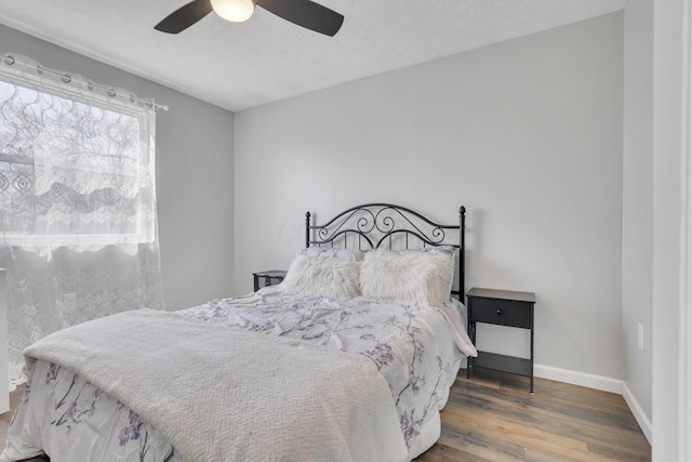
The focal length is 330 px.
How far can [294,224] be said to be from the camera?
3.76 meters

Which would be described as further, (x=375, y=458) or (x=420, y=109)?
(x=420, y=109)

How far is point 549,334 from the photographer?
2.50m

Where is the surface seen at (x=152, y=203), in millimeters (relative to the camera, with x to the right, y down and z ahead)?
(-1861, -261, 3150)

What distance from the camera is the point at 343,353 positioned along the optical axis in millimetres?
1401

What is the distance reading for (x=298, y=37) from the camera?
8.39 ft

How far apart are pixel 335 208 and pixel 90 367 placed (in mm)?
2483

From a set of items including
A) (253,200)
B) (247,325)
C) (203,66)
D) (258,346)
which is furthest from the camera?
(253,200)

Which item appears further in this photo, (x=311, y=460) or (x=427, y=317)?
(x=427, y=317)

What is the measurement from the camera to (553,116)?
8.13 ft

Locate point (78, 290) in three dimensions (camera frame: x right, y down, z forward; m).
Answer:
(-2.18, 0.49, 2.67)

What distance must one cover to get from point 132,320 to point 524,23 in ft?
10.7

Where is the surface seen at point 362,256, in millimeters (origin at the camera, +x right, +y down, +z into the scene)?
(150, 232, 2928)

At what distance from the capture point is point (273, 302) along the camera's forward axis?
245 centimetres

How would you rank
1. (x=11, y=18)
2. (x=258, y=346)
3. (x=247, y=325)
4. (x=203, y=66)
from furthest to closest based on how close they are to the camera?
(x=203, y=66), (x=11, y=18), (x=247, y=325), (x=258, y=346)

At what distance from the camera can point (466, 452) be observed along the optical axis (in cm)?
169

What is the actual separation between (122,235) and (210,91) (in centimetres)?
177

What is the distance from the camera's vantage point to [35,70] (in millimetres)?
2391

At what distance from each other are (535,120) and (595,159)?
0.50 m

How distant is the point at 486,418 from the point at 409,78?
2777mm

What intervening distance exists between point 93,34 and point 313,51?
1.67 metres

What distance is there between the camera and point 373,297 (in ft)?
8.21

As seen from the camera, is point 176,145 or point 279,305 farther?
point 176,145
